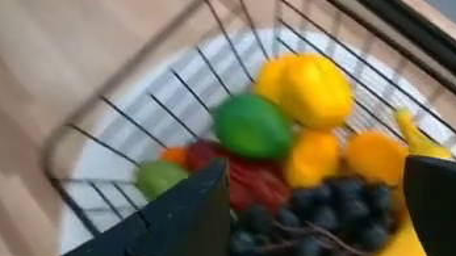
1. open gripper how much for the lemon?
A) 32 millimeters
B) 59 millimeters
B) 59 millimeters
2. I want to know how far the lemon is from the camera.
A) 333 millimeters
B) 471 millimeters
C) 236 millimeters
A) 333 millimeters
